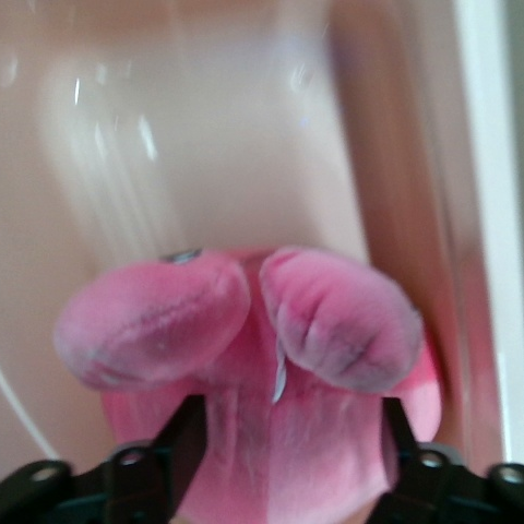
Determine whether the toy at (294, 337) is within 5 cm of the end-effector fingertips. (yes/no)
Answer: Yes
